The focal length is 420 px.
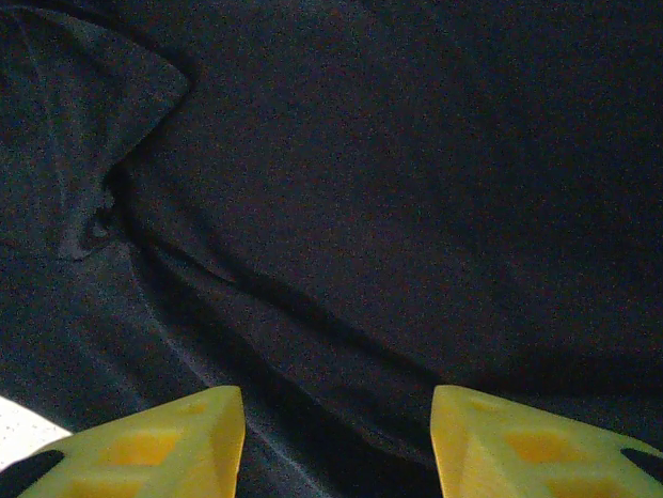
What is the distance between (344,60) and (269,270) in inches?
4.60

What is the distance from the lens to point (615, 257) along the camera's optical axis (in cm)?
17.5

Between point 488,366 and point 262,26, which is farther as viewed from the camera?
point 262,26

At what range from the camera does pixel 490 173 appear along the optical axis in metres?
0.19

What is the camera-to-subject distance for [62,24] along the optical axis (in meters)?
0.28

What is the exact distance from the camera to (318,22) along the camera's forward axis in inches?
8.83

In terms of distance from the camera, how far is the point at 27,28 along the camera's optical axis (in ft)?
0.93

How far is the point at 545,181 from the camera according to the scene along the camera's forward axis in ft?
0.61

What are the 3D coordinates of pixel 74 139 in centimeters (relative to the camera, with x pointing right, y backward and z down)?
(-16.3, -26.2, -6.9)

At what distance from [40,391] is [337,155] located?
231 mm

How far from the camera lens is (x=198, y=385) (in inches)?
8.64

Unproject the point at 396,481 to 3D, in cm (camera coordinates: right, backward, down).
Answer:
(3.0, -19.0, 10.7)

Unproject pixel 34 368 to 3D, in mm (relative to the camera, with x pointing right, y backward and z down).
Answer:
(-184, -256, 74)

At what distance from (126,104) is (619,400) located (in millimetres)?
298

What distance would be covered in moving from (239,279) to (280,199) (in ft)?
0.16

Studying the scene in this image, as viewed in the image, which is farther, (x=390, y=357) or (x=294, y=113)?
(x=294, y=113)

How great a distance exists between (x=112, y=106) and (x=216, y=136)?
0.252 feet

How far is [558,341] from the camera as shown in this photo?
0.584 feet

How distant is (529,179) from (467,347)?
81mm

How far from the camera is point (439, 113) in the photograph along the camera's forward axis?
7.95 inches

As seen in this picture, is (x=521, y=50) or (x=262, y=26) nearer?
(x=521, y=50)
